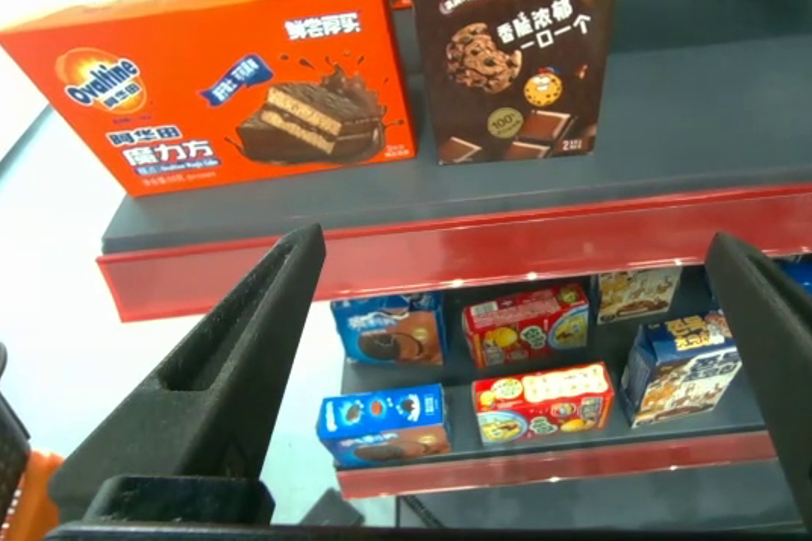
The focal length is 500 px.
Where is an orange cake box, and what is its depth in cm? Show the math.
Location: (214, 88)
Opposite edges: (57, 108), (397, 60)
Span in pixels = √((397 − 57)² + (108 − 60)²) = 343 px
Real span ≈ 11.5 cm
Depth = focal length × real span / span in pixels = 500 × 11.5 / 343 = 16.8 cm
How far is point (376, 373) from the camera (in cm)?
46.3
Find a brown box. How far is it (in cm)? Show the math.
Location: (514, 47)
Opposite edges: (426, 79), (603, 79)
Span in pixels = 603 − 426 = 177 px
Real span ≈ 5.8 cm
Depth = focal length × real span / span in pixels = 500 × 5.8 / 177 = 16.4 cm
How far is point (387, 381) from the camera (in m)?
0.459
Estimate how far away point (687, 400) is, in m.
0.395
